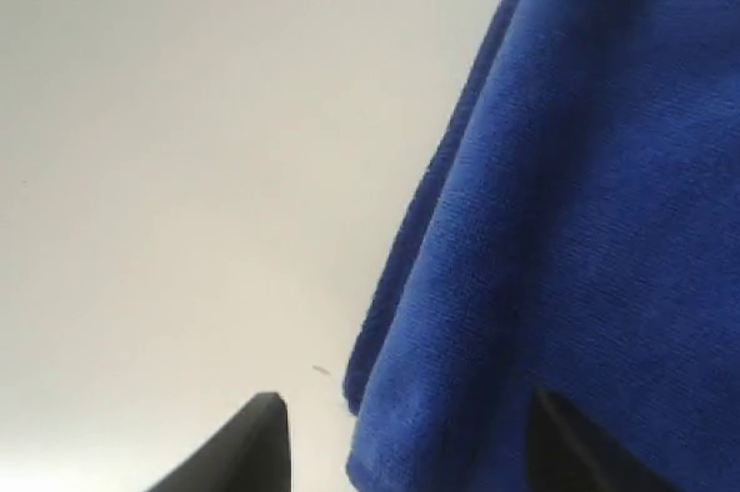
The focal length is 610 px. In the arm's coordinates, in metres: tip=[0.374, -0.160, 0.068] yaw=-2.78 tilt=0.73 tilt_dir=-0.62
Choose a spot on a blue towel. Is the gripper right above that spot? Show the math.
Blue towel: at (595, 250)
Spot straight below the gripper: (461, 432)
Error right in the image ≈ 0.031 m
Error up in the image ≈ 0.044 m
Image right, in the arm's axes = (cos(yaw), sin(yaw)) = (cos(-2.78), sin(-2.78)) = (-0.935, -0.354)
Image up, in the arm's axes = (-sin(yaw), cos(yaw)) = (0.354, -0.935)
Move = error right × image right + error up × image up = 0.031 × (-0.935, -0.354) + 0.044 × (0.354, -0.935) = (-0.013, -0.052) m
New position = tip + move = (0.374, -0.160) + (-0.013, -0.052) = (0.361, -0.212) m
Length of the move = √((-0.013)² + (-0.052)²) = 0.054 m
Lined up (within 0.02 m)? 0.054 ≥ 0.02, so no
